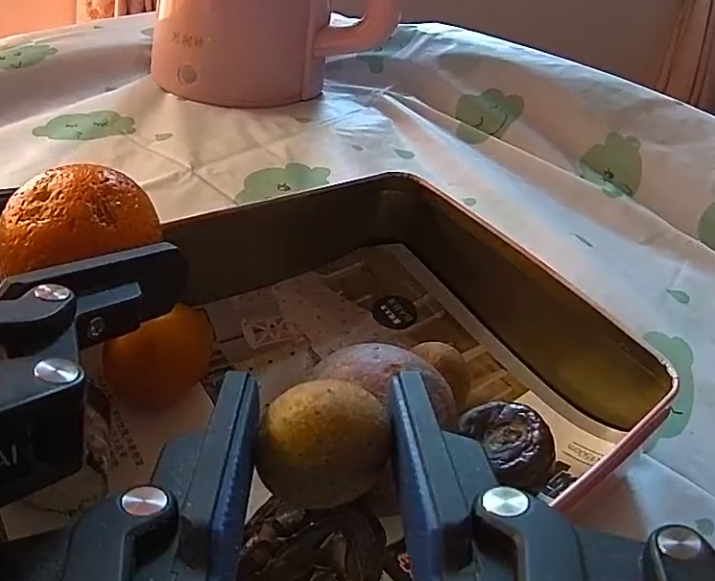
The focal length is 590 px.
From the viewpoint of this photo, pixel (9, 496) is 7.3 cm away.
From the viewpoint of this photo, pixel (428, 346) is 19.6 cm away.
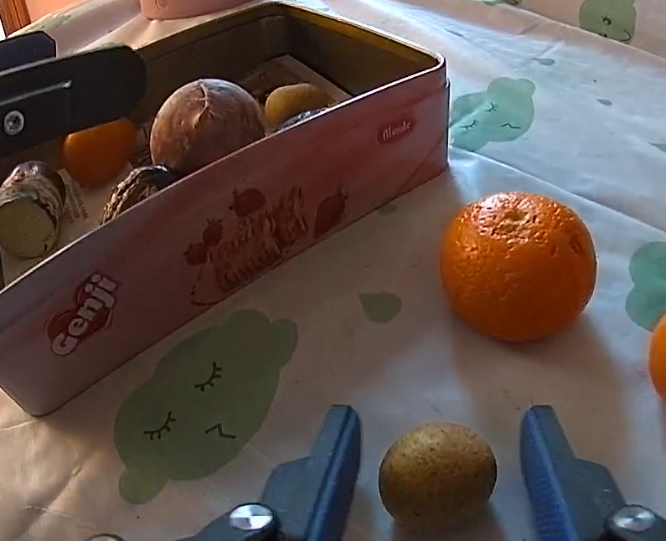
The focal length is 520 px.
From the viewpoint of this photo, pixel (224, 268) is 16.9 cm away.
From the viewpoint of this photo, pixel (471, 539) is 10.7 cm away.
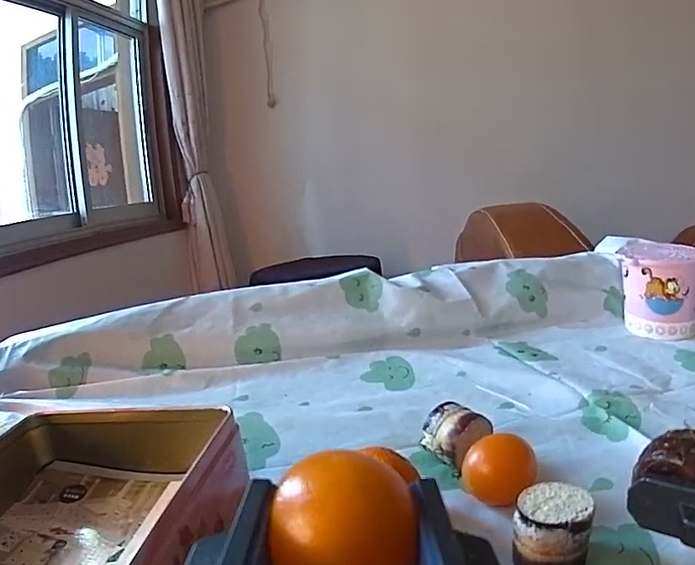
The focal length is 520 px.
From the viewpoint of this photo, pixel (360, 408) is 35.8 cm away.
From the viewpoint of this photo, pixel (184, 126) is 230.0 cm away.
